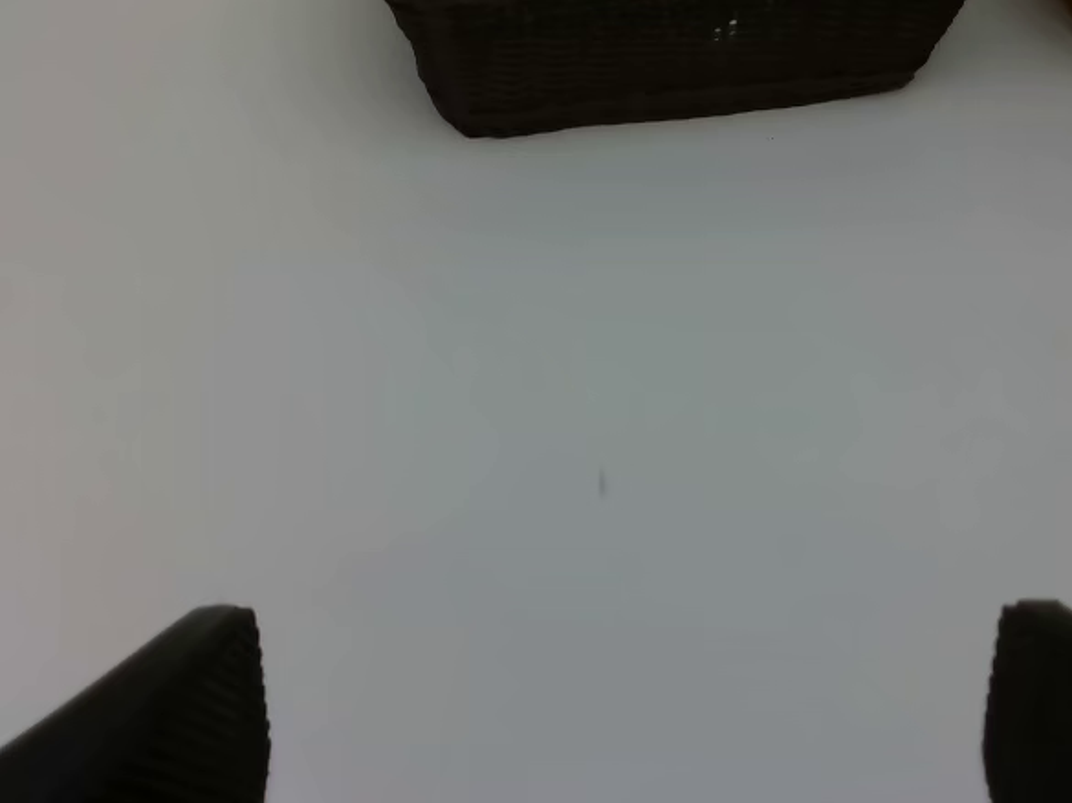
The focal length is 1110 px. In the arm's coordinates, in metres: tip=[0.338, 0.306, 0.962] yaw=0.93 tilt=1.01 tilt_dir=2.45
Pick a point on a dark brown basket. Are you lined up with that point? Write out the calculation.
Dark brown basket: at (680, 33)
Spot straight below the gripper: below the image
Offset right in the image ≈ 0.052 m
Offset up in the image ≈ 0.355 m
Image right, in the arm's axes = (cos(yaw), sin(yaw)) = (cos(0.93), sin(0.93)) = (0.598, 0.802)
Image up, in the arm's axes = (-sin(yaw), cos(yaw)) = (-0.802, 0.598)
Move = offset right * image right + offset up * image up = 0.052 * (0.598, 0.802) + 0.355 * (-0.802, 0.598) = (-0.254, 0.254) m
New position = tip + move = (0.338, 0.306) + (-0.254, 0.254) = (0.084, 0.560) m
Distance to move = sqrt((-0.254)^2 + 0.254^2) = 0.359 m
Lined up (within 0.02 m)? 0.359 >= 0.02, so no
